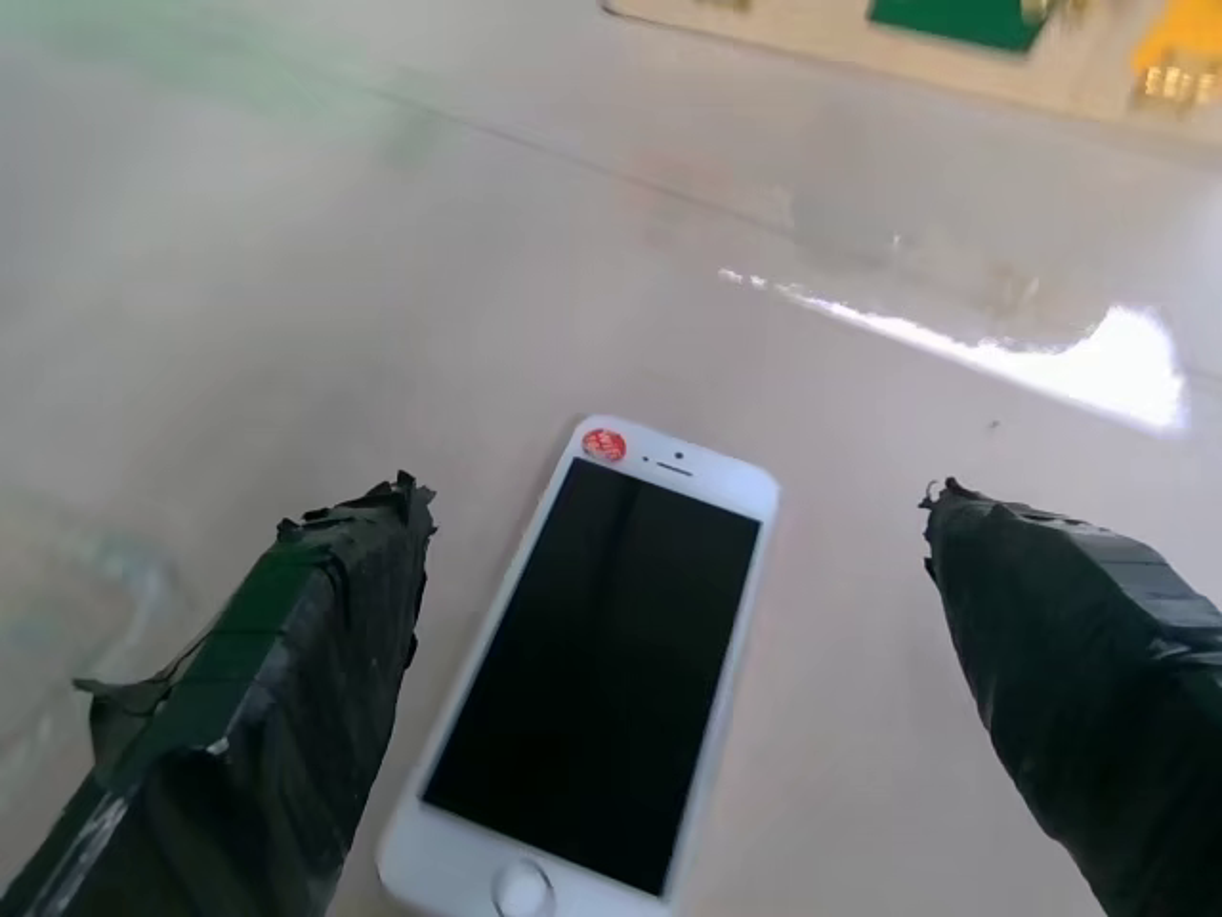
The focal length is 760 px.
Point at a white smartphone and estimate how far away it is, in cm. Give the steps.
Position in the image: (562, 812)
Opposite edges: (474, 649), (722, 734)
Span in pixels = √((722 − 474)² + (734 − 649)²) = 262 px
Real span ≈ 5.4 cm
Distance = focal length × real span / span in pixels = 760 × 5.4 / 262 = 15.7 cm
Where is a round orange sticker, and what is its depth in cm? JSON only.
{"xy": [604, 444], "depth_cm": 19.4}
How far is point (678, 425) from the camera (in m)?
0.200
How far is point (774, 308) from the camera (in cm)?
23.1
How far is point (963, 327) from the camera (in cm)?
23.3
